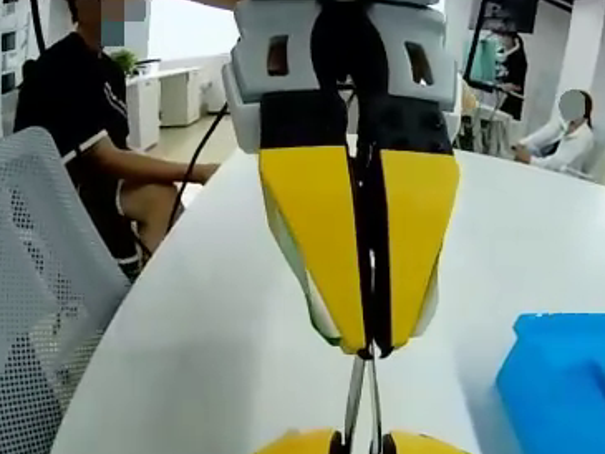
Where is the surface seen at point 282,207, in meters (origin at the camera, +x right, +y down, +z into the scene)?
(-0.005, -0.004, 0.079)

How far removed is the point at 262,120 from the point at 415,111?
4.2 cm

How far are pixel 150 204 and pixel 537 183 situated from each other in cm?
84.5

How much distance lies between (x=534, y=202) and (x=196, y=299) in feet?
1.756

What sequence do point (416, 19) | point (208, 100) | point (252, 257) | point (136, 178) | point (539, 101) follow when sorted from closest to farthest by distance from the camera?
point (416, 19) → point (252, 257) → point (136, 178) → point (539, 101) → point (208, 100)

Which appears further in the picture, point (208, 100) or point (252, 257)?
point (208, 100)

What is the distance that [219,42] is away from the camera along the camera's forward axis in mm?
4105

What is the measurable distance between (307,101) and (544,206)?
56.6 centimetres

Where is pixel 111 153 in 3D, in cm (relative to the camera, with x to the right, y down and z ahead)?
(-45.0, -18.2, 72.3)

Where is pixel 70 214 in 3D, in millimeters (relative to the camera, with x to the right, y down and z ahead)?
(-184, -16, 232)

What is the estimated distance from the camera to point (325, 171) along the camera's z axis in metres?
0.081

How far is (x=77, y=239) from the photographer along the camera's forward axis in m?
0.237

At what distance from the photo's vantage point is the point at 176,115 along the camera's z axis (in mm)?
3944

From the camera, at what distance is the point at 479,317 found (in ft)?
0.815

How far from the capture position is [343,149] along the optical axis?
0.084 meters

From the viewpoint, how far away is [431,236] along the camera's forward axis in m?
0.076

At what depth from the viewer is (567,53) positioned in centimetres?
304.0

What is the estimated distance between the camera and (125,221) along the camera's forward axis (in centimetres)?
75.5

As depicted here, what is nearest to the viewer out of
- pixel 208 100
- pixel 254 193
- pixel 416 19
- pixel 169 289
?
pixel 416 19

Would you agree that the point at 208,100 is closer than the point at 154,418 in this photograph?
No

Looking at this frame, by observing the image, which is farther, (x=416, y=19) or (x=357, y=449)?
(x=357, y=449)

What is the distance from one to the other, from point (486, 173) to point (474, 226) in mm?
278

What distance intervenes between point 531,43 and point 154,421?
4992 millimetres
